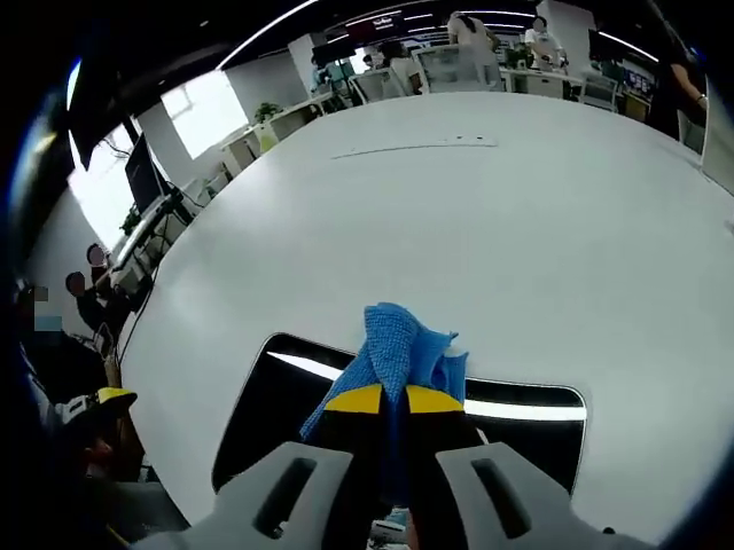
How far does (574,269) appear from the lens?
0.15 metres

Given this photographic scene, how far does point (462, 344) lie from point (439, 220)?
0.13 metres

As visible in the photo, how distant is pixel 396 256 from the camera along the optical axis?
0.687 feet

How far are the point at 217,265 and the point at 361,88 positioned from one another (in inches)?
76.16

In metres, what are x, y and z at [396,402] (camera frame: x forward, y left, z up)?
(0.094, -0.007, -0.053)

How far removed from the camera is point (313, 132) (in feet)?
2.33

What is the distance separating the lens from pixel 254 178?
551 millimetres

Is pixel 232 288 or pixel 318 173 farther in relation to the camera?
pixel 318 173

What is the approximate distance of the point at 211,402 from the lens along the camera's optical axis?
159 mm

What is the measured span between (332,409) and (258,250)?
262mm

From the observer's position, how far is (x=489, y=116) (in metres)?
0.42

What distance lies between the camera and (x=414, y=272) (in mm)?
192

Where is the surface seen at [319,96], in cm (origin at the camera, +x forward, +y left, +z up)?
(278.1, 89.5, 273.1)

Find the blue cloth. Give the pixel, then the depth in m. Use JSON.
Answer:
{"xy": [397, 345], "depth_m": 0.111}

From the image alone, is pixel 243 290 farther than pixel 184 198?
No

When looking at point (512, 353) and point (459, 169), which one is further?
point (459, 169)

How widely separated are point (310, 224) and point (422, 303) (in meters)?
0.18

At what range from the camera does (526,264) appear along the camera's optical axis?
0.17m
